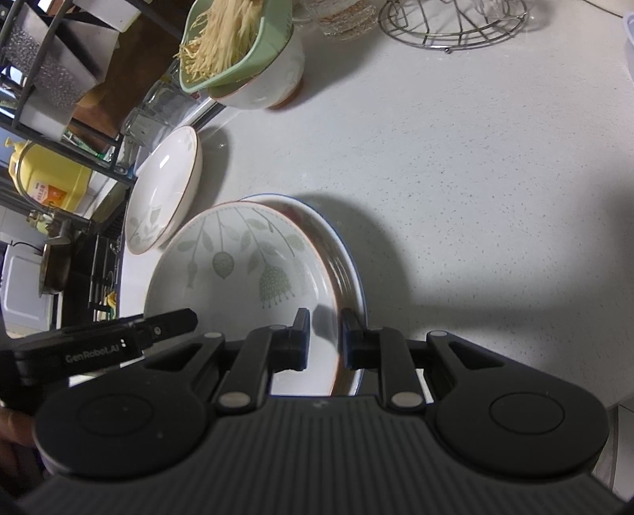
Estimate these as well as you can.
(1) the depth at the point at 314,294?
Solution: 0.169 m
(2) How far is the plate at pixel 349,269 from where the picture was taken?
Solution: 0.148 m
